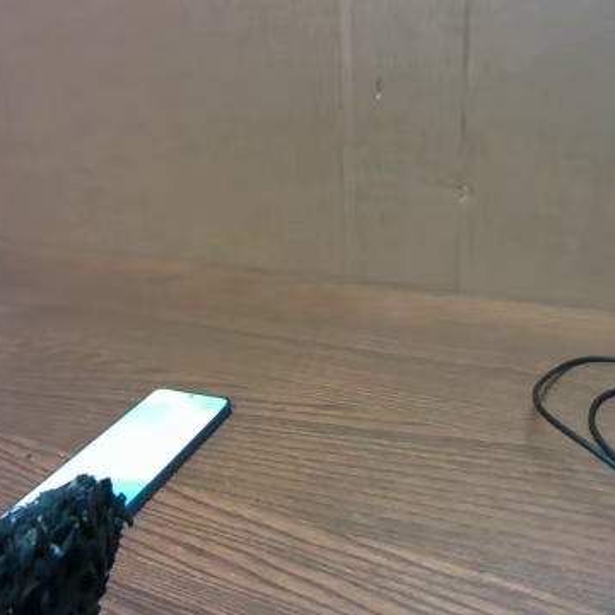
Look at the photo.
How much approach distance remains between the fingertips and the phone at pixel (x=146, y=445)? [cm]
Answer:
25.2 cm
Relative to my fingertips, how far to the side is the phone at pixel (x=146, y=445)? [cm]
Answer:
left: 18.2 cm
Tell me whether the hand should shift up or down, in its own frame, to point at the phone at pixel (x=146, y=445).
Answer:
down
